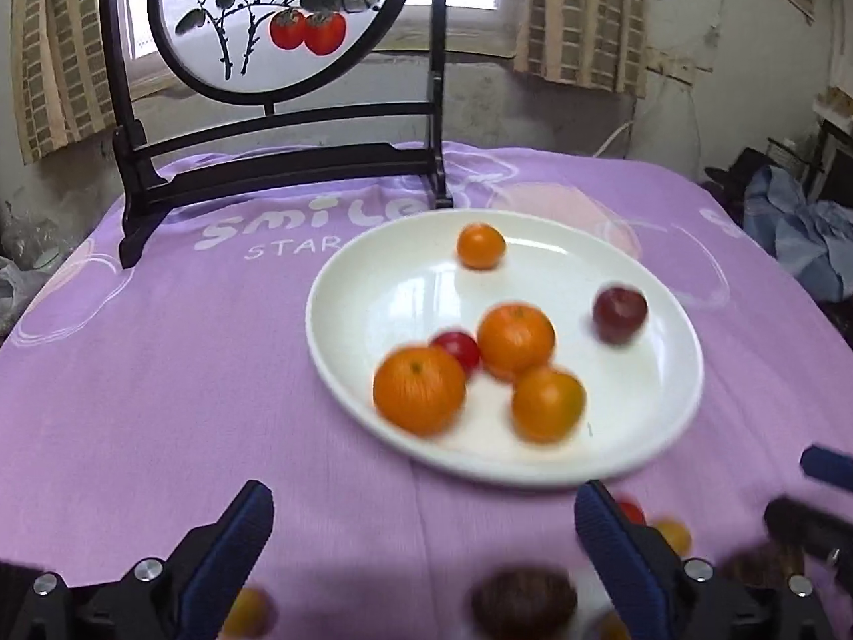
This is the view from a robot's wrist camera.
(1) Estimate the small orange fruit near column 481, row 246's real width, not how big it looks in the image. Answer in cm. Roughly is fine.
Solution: 4
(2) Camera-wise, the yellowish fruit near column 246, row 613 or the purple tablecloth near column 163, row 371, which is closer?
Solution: yellowish fruit
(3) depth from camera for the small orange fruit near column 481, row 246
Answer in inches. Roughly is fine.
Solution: 12
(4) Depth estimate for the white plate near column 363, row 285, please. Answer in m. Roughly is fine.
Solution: 0.28
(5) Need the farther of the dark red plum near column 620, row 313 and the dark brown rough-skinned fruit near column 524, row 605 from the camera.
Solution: dark red plum
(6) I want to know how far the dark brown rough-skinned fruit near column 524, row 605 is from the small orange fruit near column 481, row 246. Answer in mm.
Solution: 248
